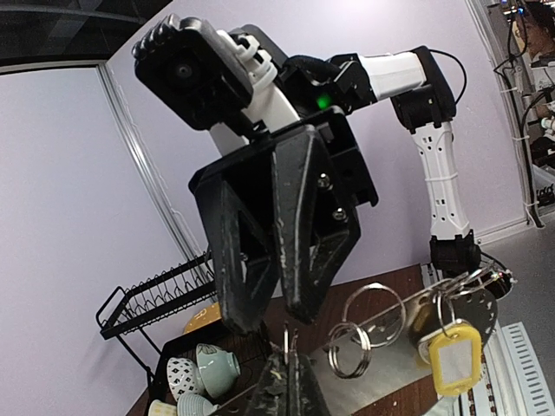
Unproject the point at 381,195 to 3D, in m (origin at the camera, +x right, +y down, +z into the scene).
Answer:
(0.226, -0.050, 0.668)

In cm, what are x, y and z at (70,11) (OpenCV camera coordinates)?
(-177.0, -168.3, 153.0)

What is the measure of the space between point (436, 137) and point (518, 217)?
1.396 feet

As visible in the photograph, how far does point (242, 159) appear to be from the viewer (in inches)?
5.71

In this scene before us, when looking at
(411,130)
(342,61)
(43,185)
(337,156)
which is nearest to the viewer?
(337,156)

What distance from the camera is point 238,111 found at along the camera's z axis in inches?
4.95

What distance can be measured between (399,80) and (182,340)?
751mm

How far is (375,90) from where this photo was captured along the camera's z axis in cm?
29.1

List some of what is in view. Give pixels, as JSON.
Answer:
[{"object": "yellow tag", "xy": [453, 355]}]

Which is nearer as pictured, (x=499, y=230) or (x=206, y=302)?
(x=499, y=230)

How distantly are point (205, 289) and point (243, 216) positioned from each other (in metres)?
0.360

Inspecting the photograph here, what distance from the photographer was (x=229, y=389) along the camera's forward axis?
1.630 feet

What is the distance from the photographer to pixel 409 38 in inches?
20.65

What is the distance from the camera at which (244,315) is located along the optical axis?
0.110 m

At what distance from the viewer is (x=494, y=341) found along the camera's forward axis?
0.361 m

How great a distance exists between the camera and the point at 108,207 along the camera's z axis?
0.736 metres

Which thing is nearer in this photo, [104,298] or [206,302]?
[104,298]

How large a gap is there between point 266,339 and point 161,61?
64.2cm
